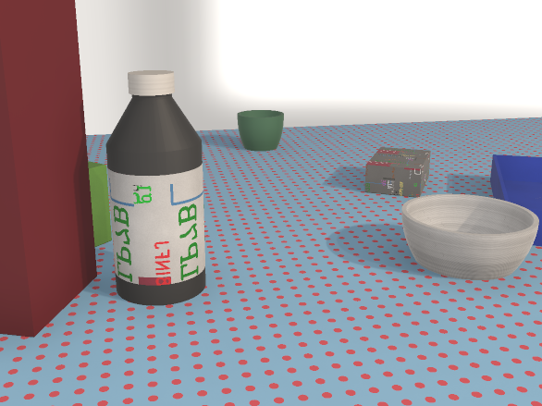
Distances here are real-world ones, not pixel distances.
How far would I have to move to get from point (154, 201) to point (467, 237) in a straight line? approximately 21.6 cm
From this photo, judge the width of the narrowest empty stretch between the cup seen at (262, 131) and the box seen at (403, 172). approximately 16.5 cm
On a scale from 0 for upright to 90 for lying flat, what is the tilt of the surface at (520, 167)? approximately 0 degrees
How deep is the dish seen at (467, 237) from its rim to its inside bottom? approximately 3.4 cm
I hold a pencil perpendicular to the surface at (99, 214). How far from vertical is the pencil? approximately 90 degrees
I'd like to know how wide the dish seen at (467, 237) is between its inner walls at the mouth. approximately 9.2 cm
